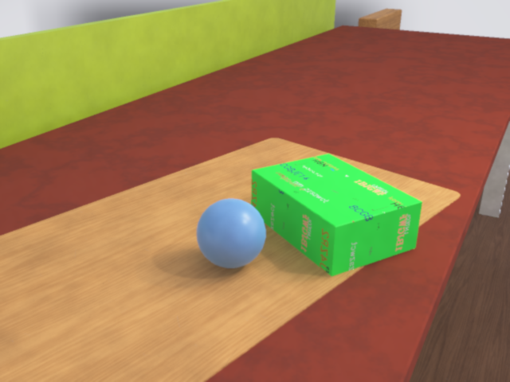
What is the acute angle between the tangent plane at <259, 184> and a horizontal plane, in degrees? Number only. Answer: 90
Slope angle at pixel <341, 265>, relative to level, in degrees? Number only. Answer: 90
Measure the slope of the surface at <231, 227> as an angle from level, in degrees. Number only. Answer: 51
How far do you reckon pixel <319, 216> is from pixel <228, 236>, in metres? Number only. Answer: 0.089
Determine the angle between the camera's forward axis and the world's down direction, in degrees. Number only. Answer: 65
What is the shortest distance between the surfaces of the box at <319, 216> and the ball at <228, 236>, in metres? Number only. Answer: 0.038
